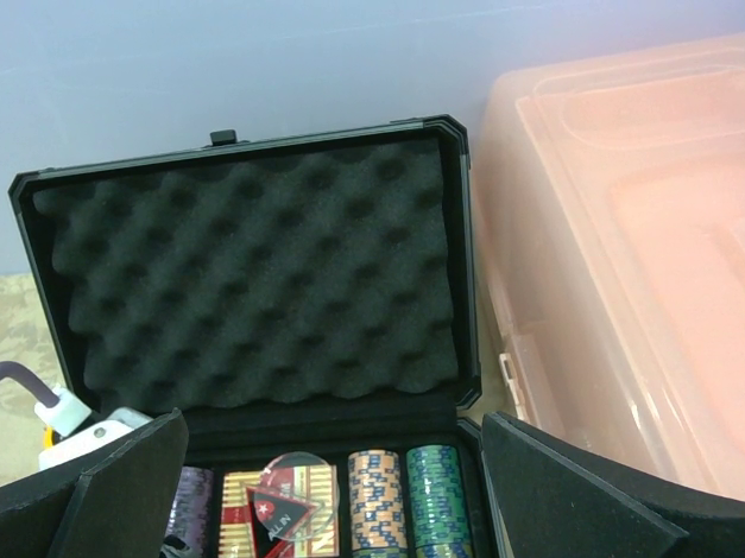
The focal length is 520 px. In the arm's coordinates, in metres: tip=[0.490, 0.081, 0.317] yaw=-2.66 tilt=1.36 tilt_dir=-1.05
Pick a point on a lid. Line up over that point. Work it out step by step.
Lid: pixel (253, 266)
Going straight down, the gripper lands at: (369, 503)
Offset right in the picture ~ -0.083 m
Offset up in the picture ~ 0.184 m
Picture right, in the arm's axes = (cos(yaw), sin(yaw)) = (cos(-2.66), sin(-2.66)) = (-0.886, -0.463)
Picture up, in the arm's axes = (-sin(yaw), cos(yaw)) = (0.463, -0.886)
Move = offset right * picture right + offset up * picture up = -0.083 * (-0.886, -0.463) + 0.184 * (0.463, -0.886) = (0.159, -0.125) m
Goal = tip + move = (0.490, 0.081) + (0.159, -0.125) = (0.649, -0.044) m
Distance to move = sqrt(0.159**2 + (-0.125)**2) = 0.202 m
Lined up before the move (within 0.02 m)? 0.202 >= 0.02, so no
